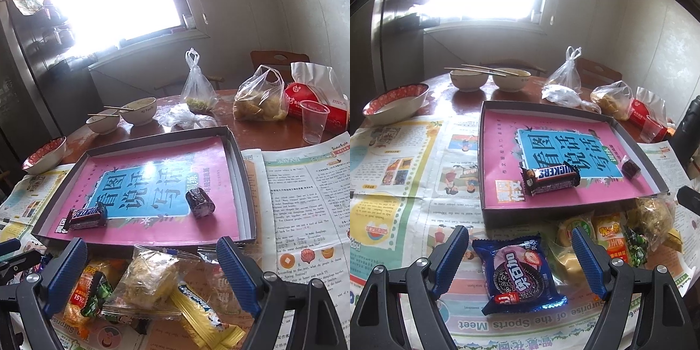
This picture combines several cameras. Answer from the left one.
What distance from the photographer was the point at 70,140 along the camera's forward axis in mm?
607

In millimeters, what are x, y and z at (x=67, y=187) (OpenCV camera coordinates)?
(-202, 22, 308)

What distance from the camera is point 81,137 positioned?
0.605 m

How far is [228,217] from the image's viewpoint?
204 mm

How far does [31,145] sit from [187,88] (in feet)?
3.239

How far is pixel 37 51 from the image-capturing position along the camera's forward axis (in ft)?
2.113

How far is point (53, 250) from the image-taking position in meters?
0.223

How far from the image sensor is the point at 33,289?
49mm

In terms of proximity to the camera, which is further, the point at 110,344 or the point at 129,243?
the point at 129,243

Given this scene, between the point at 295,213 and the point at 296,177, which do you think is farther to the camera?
the point at 296,177

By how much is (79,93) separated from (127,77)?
38.2 centimetres

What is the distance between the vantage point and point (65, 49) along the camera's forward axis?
2.663ft

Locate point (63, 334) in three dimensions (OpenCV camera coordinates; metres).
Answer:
(-0.122, 0.180, 0.121)

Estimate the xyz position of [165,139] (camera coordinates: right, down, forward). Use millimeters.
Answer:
(-18, -67, 348)

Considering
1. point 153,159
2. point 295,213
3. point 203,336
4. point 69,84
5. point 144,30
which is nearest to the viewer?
point 203,336

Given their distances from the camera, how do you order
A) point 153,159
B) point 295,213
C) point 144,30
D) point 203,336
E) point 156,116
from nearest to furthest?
point 203,336 < point 295,213 < point 153,159 < point 156,116 < point 144,30

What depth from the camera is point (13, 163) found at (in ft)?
3.214

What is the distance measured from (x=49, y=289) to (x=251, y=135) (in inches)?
15.47

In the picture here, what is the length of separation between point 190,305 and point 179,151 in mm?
258

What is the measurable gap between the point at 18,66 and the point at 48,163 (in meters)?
0.692

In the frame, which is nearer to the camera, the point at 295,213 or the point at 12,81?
the point at 295,213

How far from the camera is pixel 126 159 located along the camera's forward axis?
0.356 m

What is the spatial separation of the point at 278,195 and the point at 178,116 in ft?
0.838
